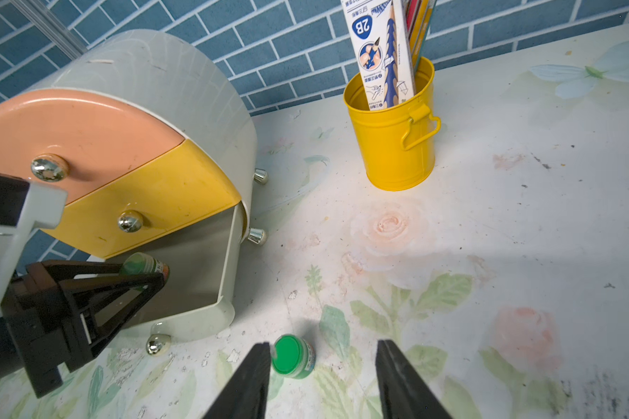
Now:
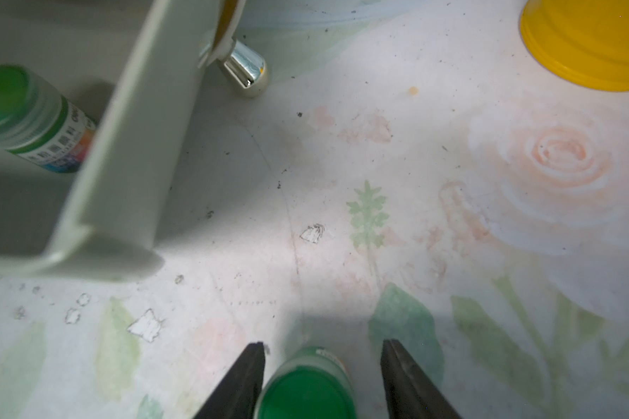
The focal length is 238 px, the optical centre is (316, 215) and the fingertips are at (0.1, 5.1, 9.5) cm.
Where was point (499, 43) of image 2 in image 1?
[359, 183]
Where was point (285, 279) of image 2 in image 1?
[284, 318]
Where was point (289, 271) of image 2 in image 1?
[285, 314]
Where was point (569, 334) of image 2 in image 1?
[397, 301]
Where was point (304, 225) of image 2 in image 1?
[289, 293]
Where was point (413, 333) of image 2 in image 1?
[336, 322]
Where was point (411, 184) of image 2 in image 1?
[329, 259]
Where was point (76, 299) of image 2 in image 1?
[204, 355]
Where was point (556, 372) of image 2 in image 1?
[393, 319]
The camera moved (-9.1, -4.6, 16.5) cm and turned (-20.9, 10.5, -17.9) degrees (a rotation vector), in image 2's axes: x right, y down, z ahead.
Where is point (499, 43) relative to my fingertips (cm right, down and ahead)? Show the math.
Same point in image 1: (359, 183)
Lens distortion: small
With the camera's turn undone = (359, 183) rotated by (20.9, -10.5, 17.9) degrees = (340, 99)
Parallax in x = 340 - 499 = -159 px
Pixels from centre = 340 - 316 = 24 px
Depth = (focal length * move right - pixels from centre * move ahead) / parallax = (238 * (-9.1) - 24 * 16.5) / (-159) = (-2165.8 - 396) / (-159) = -2561.8 / (-159) = 16.1 cm
Right of the camera: about 12.4 cm
Down from the camera: about -10.9 cm
From the fingertips = (right, down, depth) - fingertips = (12.4, -10.9, 16.1) - (0.1, 5.1, 9.5) = (12.3, -16.0, 6.6) cm
Between the fingers? no
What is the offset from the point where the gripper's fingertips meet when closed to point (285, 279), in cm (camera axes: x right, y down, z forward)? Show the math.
Same point in image 1: (284, 318)
Lens distortion: small, but non-square pixels can throw off triangulation
Estimated depth: about 12.2 cm
Right of the camera: about -1.6 cm
Down from the camera: about 3.1 cm
From the fingertips = (right, down, depth) - fingertips = (-1.6, 3.1, 12.2) - (0.1, 5.1, 9.5) = (-1.7, -2.0, 2.7) cm
Between the fingers? no
